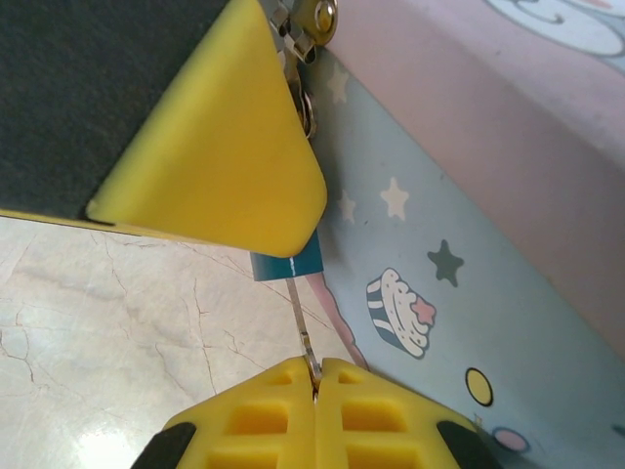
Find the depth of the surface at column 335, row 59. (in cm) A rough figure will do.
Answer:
7
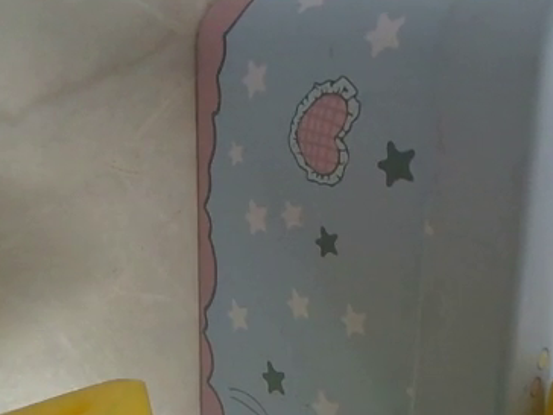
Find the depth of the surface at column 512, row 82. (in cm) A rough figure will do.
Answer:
7
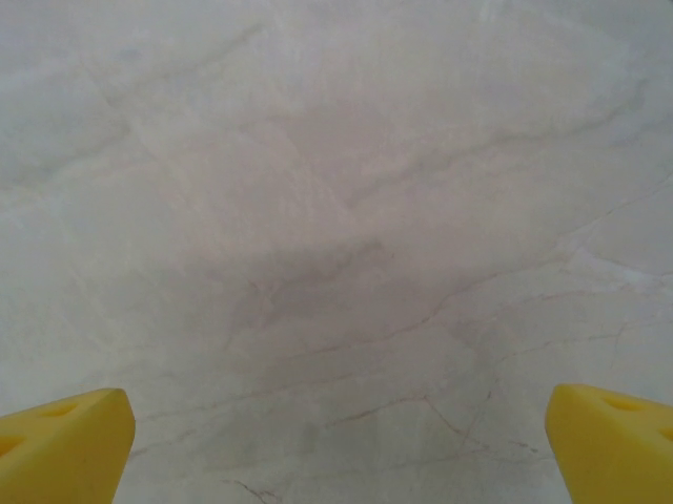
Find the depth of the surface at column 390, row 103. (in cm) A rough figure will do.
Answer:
21
